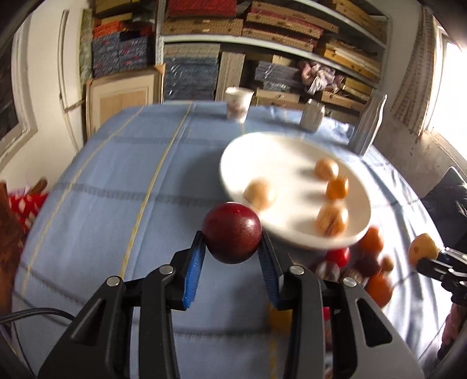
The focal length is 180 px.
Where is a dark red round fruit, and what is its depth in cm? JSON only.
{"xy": [232, 233], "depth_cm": 10.1}
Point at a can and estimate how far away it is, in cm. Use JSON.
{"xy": [312, 117], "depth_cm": 45.0}
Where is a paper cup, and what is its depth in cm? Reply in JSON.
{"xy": [238, 103], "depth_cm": 42.3}
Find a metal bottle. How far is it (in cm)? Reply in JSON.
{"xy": [369, 125], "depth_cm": 37.5}
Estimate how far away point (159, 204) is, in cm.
23.0
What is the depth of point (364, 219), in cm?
20.7
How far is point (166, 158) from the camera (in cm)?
30.6
